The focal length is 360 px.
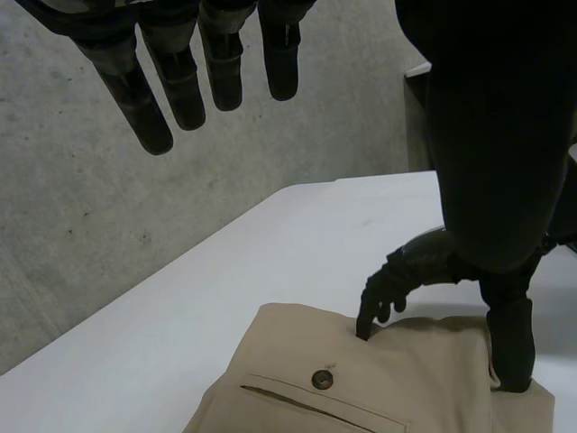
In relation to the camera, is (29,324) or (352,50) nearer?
(29,324)

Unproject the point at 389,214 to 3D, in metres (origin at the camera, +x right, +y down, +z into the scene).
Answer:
(0.175, -0.009, 0.621)

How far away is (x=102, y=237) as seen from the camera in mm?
661

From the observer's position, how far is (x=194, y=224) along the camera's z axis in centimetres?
80.9

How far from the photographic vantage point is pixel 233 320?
0.470 metres

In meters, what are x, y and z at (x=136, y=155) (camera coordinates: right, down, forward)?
(-0.307, -0.128, 0.708)

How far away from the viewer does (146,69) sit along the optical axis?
2.362 feet

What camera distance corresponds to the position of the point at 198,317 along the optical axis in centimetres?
51.0

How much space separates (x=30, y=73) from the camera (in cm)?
57.5

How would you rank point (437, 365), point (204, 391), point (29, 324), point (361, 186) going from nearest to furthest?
point (437, 365) → point (204, 391) → point (29, 324) → point (361, 186)

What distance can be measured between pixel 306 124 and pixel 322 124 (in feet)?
0.269

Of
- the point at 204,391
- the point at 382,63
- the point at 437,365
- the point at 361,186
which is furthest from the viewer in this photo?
the point at 382,63

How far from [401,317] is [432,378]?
0.333ft

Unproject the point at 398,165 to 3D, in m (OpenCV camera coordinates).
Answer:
(0.493, -0.245, 1.604)

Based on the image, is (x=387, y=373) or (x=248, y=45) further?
(x=248, y=45)

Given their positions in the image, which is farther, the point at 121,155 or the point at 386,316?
the point at 121,155

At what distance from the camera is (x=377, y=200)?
2.284 feet

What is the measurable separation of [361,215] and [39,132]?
0.573 metres

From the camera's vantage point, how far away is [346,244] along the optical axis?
1.857ft

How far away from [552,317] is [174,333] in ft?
1.438

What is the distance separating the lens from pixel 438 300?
383 mm

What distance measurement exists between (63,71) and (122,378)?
1.714ft

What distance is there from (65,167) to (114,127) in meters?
0.118
